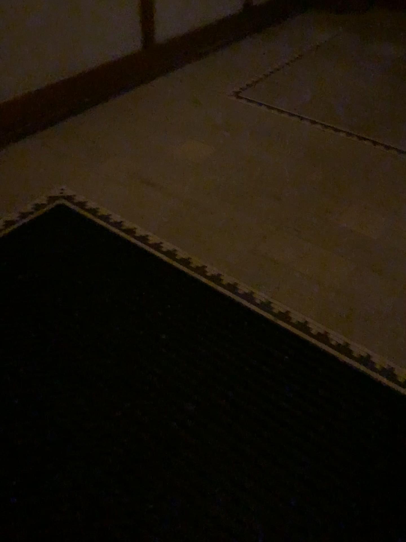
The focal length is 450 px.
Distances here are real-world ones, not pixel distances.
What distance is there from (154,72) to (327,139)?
1.38 meters

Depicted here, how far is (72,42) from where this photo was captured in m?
2.62

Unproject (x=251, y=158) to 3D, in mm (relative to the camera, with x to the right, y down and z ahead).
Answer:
(276, -594, 2512)

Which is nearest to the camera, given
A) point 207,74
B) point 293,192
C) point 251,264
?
point 251,264

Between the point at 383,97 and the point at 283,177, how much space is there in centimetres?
138

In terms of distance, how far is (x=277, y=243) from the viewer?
6.57 feet

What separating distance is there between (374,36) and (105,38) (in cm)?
270

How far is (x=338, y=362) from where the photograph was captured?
1547mm

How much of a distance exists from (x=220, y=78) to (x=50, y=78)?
1277 mm

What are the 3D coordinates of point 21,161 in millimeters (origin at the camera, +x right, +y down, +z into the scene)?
(-964, -555, 2396)

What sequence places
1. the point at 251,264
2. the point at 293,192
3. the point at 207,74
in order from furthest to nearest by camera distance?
the point at 207,74 → the point at 293,192 → the point at 251,264

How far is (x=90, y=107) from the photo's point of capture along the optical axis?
2.87 metres

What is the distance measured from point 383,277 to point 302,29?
325 centimetres

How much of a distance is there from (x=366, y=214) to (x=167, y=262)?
3.36 feet

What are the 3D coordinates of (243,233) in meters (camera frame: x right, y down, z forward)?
(0.19, -0.15, 2.05)

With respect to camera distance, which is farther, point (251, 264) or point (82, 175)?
point (82, 175)

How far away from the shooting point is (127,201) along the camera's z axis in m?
2.17

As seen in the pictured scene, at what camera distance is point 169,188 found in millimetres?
2262

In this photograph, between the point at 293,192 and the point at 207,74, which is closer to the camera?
the point at 293,192

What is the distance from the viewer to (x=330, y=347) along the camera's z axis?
1.59 m

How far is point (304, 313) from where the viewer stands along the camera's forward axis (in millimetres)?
1702

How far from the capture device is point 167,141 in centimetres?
260
